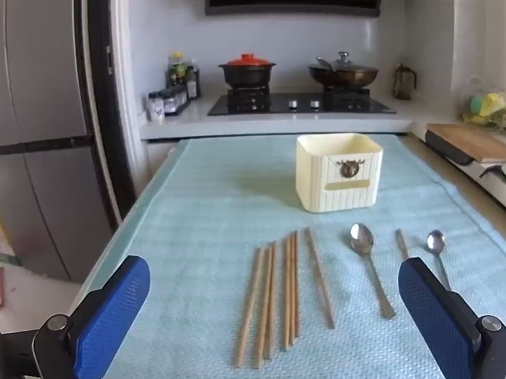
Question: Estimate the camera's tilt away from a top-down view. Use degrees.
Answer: Approximately 62 degrees

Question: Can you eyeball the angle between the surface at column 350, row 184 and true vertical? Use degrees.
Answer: Approximately 2 degrees

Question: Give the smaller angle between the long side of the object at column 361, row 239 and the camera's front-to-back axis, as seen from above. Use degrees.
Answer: Approximately 3 degrees

